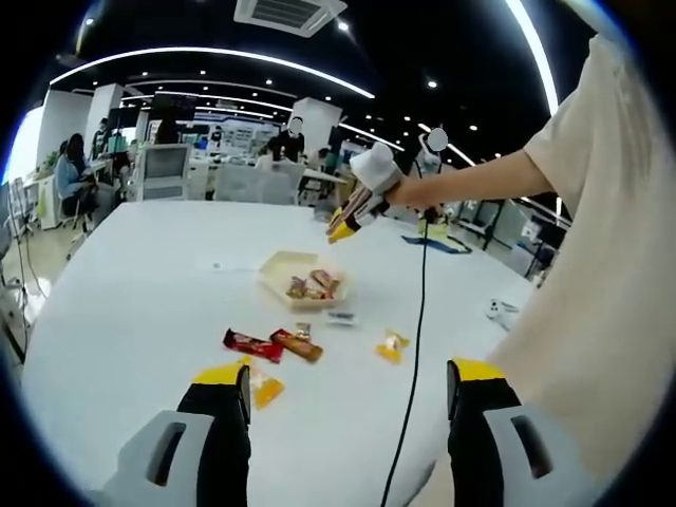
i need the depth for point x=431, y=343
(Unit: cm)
44.7
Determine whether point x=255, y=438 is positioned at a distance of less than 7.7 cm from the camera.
No.
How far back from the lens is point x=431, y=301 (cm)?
62.2
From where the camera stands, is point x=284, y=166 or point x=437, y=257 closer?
point x=437, y=257
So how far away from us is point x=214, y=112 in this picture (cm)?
447.4
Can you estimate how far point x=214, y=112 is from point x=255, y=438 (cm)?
707.3
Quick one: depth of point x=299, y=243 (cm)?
73.3
